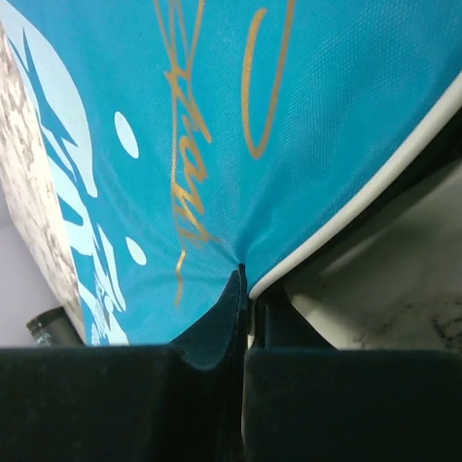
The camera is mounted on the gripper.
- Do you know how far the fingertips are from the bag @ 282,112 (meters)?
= 0.067
